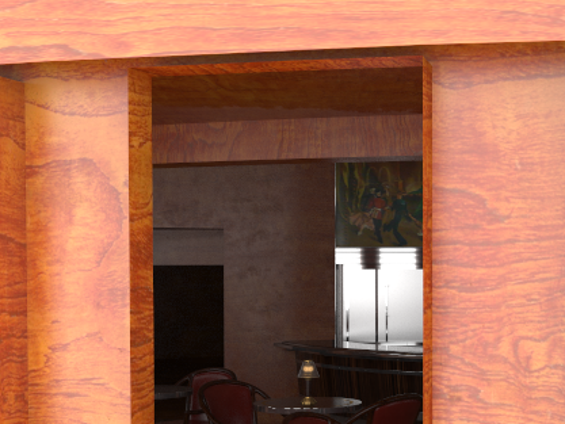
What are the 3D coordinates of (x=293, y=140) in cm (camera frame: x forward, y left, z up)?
(607, -6, 36)

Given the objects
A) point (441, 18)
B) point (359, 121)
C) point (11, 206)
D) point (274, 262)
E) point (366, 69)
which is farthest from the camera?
point (274, 262)

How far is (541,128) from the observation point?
328 centimetres

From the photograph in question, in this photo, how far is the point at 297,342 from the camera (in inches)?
578

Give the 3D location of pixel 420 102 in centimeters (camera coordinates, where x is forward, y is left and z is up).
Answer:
(545, -63, 50)

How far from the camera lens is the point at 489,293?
3289 millimetres

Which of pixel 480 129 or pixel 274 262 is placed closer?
pixel 480 129

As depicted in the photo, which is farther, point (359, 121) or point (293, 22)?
point (359, 121)

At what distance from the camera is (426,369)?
3213mm

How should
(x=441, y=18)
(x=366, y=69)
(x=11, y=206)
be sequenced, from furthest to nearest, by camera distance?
(x=366, y=69) > (x=11, y=206) > (x=441, y=18)

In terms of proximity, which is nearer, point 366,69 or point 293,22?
point 293,22

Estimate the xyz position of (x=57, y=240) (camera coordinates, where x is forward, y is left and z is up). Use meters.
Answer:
(3.69, 0.67, -0.09)

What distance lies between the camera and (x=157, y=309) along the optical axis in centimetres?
2773

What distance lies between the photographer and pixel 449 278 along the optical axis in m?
3.32

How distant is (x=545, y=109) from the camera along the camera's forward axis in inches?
129

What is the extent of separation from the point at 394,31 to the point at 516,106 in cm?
41

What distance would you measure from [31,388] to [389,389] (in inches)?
381

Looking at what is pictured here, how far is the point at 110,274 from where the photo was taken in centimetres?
362

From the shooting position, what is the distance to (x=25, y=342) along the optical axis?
12.1 feet

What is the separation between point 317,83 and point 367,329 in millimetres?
10667

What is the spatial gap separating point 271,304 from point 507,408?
11.8m

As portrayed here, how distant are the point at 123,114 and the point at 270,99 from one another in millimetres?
1846

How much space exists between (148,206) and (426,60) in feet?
3.02
